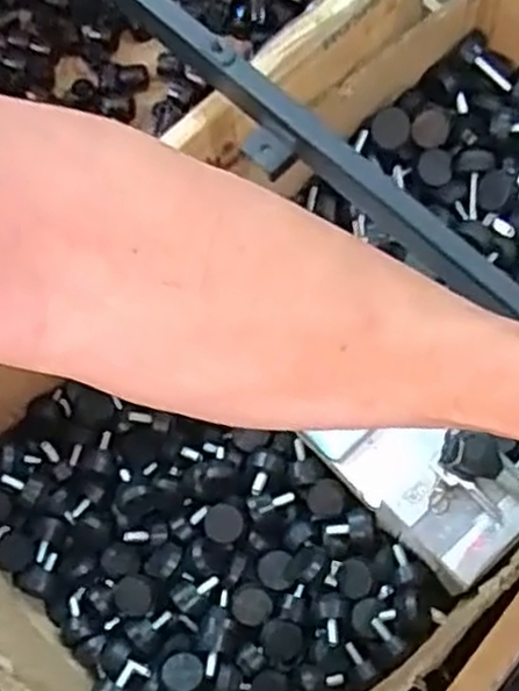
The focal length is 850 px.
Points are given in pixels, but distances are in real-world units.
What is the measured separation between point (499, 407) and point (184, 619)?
321 mm

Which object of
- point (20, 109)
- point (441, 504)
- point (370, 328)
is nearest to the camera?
point (20, 109)

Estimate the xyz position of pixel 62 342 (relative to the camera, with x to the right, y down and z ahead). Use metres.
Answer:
(-0.072, 0.000, 0.318)

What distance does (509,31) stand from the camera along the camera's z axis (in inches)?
26.64

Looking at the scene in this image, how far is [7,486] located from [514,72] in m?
0.504

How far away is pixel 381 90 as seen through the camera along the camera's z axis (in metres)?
0.647

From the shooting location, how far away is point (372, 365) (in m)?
0.350

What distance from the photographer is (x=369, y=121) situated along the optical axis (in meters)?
0.669

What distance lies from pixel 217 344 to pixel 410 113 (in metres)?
0.421

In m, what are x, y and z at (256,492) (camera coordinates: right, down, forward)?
(-0.002, 0.105, 0.592)

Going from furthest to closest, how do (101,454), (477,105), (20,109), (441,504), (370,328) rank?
(477,105)
(101,454)
(441,504)
(370,328)
(20,109)

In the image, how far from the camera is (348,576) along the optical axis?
573 mm

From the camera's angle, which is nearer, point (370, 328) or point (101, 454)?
point (370, 328)

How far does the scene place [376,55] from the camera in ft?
2.042

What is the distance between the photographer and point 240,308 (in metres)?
0.322

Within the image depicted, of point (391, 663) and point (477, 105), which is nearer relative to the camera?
point (391, 663)

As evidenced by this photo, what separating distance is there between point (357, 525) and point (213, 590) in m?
0.114

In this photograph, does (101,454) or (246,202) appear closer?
(246,202)

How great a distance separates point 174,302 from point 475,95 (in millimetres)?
469

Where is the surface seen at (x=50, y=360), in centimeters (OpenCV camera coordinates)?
(-7.8, 0.7, 32.3)

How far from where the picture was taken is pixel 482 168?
0.669 m

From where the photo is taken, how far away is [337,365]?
0.346m

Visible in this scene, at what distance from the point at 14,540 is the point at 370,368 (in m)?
0.370
